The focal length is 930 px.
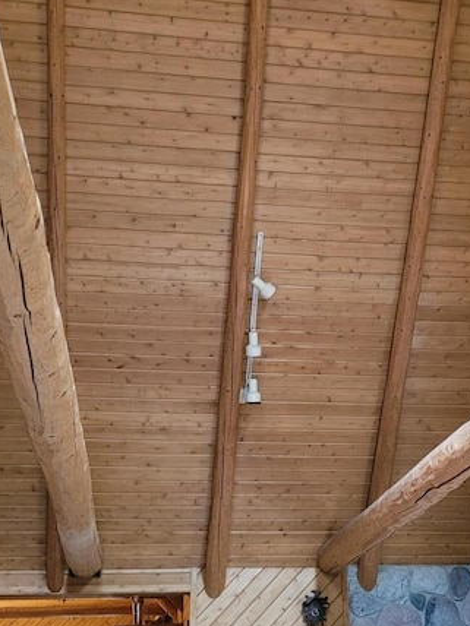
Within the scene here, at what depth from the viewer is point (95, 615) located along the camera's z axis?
1193cm

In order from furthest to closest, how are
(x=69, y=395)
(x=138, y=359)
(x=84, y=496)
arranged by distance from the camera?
(x=138, y=359) → (x=84, y=496) → (x=69, y=395)

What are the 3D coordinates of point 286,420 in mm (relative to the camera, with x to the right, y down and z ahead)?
(391, 816, 7038)

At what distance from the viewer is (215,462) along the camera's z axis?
6993 mm

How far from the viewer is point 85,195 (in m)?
6.15

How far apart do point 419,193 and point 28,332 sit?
3341 mm

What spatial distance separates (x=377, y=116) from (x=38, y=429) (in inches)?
120

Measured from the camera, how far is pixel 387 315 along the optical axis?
265 inches

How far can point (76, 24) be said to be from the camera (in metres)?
5.68

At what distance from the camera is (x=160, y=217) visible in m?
6.26

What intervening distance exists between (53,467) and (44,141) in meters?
2.12

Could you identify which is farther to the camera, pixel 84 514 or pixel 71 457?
pixel 84 514

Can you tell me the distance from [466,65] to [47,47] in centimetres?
265

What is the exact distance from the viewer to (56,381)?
4.13 metres

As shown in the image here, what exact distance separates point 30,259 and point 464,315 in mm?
4330

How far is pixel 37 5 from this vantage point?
5.55m

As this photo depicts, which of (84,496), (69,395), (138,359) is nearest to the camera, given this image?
(69,395)

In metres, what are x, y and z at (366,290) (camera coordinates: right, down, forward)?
(0.94, -0.16, 6.62)

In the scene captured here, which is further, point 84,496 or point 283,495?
point 283,495

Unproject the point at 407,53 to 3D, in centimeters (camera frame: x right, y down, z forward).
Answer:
(111, -166, 591)

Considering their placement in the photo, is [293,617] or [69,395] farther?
[293,617]

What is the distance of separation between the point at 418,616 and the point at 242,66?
4758mm

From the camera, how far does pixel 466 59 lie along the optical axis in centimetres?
598
